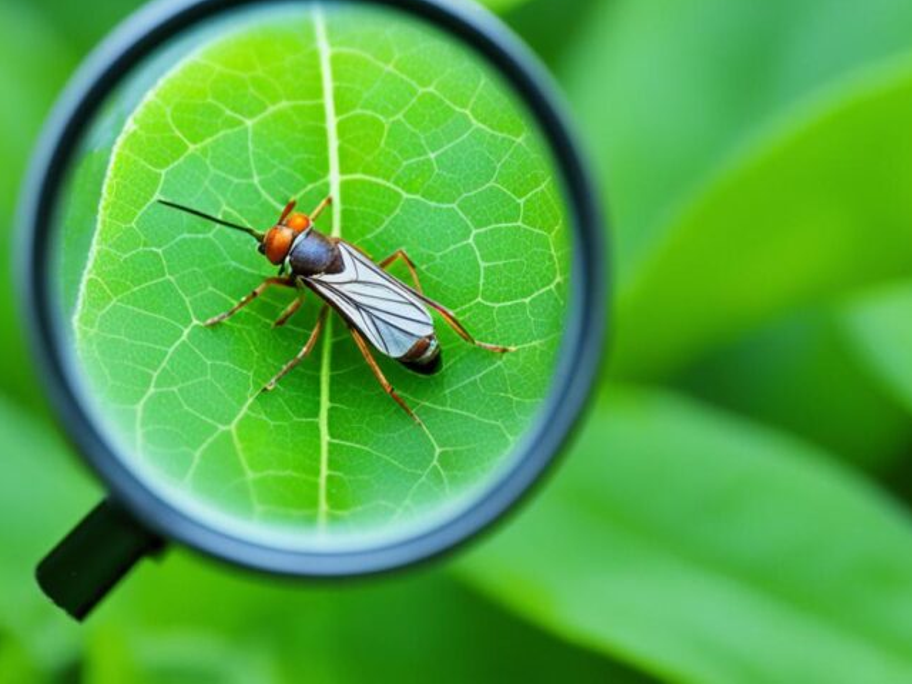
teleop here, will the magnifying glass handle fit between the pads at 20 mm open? Yes.
